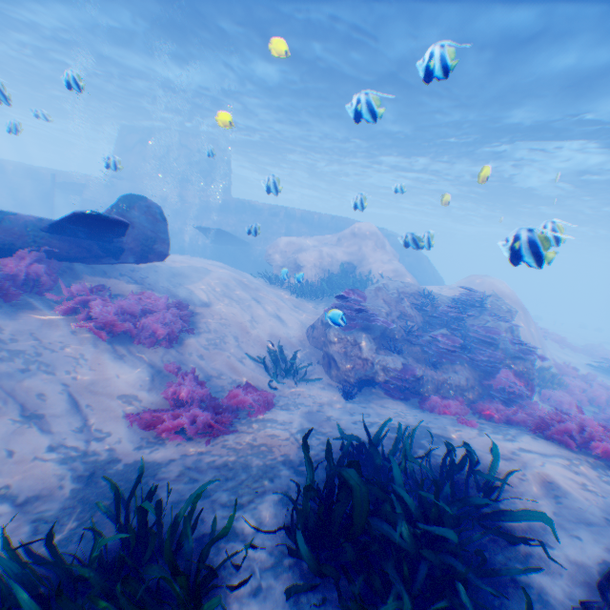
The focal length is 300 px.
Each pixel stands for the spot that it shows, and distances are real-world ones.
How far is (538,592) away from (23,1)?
87.5 ft

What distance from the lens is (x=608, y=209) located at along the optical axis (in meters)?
29.0

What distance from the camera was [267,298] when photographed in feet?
42.0

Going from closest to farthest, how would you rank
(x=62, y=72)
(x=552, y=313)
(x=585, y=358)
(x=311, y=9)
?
(x=311, y=9)
(x=585, y=358)
(x=62, y=72)
(x=552, y=313)

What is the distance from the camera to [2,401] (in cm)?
464

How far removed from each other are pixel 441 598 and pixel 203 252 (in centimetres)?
2334

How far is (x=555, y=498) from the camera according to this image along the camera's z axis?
444 cm

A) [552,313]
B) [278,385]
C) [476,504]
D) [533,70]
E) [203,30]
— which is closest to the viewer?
[476,504]

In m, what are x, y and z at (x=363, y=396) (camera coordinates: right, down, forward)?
(1.68, 2.64, 8.76)

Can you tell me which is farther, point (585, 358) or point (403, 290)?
point (585, 358)

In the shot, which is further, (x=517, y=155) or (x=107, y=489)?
(x=517, y=155)

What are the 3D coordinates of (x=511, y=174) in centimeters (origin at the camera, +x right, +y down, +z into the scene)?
(1697, -1070, 2508)

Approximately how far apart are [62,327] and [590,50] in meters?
19.0

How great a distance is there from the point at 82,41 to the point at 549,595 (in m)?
27.7

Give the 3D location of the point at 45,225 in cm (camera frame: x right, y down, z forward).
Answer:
(-610, -187, 717)

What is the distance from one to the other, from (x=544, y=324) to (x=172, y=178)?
44.3 meters

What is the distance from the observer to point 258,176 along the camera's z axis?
46.9 m

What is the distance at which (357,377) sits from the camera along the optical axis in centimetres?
919

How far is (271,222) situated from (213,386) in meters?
18.7

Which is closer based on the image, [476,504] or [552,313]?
[476,504]

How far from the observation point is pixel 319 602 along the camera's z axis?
3.04 metres

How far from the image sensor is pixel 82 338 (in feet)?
21.7

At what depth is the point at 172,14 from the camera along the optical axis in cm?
1364
